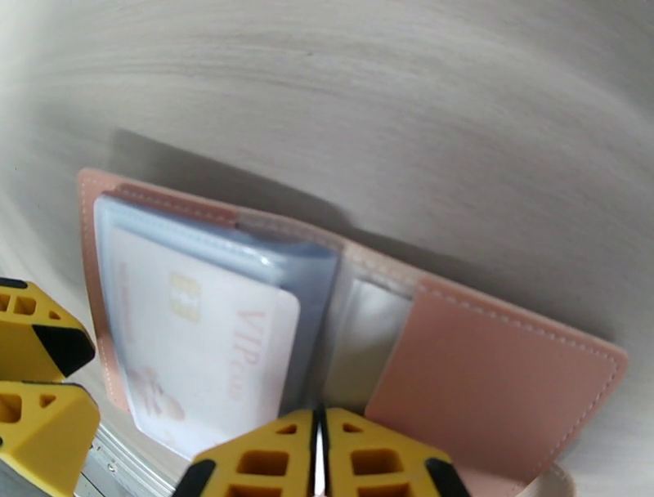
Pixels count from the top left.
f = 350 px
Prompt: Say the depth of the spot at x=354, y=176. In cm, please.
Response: 6.9

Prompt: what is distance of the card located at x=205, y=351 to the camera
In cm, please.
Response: 7.8

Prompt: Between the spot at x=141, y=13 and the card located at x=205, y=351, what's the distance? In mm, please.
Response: 107

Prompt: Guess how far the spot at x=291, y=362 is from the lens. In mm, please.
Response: 73

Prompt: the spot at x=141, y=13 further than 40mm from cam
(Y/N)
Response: Y

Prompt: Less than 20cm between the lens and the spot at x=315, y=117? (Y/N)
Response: Y

